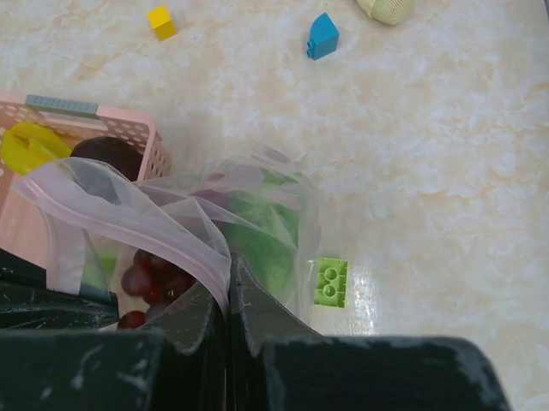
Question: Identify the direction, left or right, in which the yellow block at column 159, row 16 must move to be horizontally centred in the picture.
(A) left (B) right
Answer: (B) right

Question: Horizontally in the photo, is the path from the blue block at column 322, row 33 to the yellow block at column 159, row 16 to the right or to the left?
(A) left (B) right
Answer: (A) left

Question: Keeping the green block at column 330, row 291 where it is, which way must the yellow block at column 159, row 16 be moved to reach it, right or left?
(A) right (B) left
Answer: (A) right

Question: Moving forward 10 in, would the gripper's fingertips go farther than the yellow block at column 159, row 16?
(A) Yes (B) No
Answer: (B) No

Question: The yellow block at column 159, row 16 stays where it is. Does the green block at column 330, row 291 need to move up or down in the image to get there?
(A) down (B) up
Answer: (B) up

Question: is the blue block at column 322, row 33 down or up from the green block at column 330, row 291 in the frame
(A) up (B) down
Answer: (A) up

